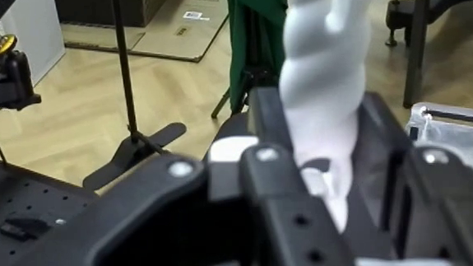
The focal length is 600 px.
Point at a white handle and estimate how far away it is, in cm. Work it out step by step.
Pixel: (324, 63)
Endpoints: (285, 56), (364, 65)
Size in pixels = sqrt((364 - 285)**2 + (65 - 56)**2) = 80 px
Real size ~ 2.1 cm
Distance from the camera = focal length * real size / size in pixels = 600 * 2.1 / 80 = 15.8 cm
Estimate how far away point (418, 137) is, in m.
0.889
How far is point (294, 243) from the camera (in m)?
0.092
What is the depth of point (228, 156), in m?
0.137
